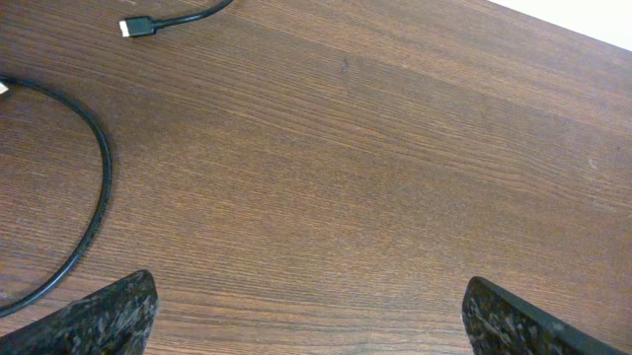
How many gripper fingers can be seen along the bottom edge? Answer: Two
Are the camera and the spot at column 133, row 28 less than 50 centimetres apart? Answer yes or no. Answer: Yes.
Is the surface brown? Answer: Yes, it's brown.
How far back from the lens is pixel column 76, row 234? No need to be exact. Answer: By my estimate, pixel column 76, row 234 is 22 centimetres from the camera.
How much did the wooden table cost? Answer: I can't tell the table's price from a photo.
